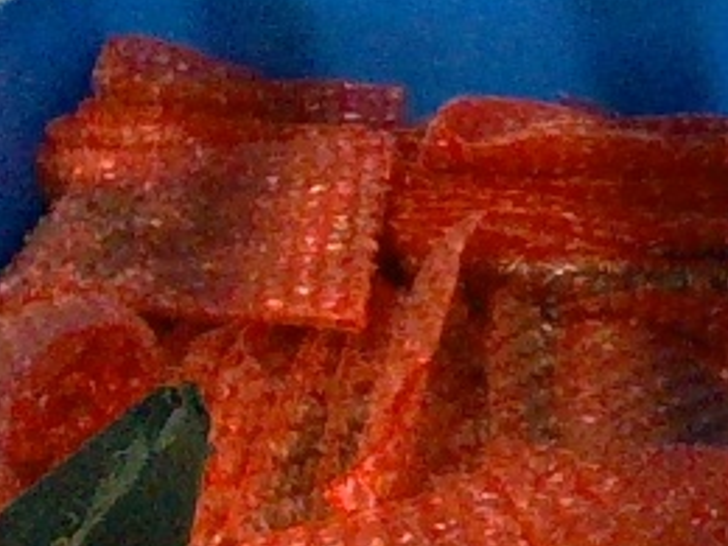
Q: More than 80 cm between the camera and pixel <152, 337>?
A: No
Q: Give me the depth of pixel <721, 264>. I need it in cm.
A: 41.5 cm
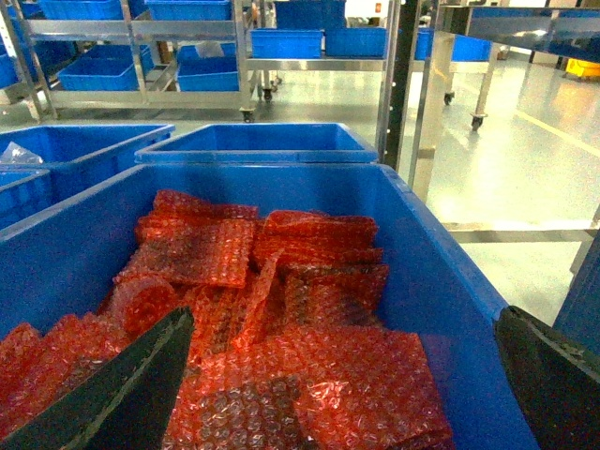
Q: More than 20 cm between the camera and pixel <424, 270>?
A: Yes
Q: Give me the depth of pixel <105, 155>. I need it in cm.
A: 61.8 cm
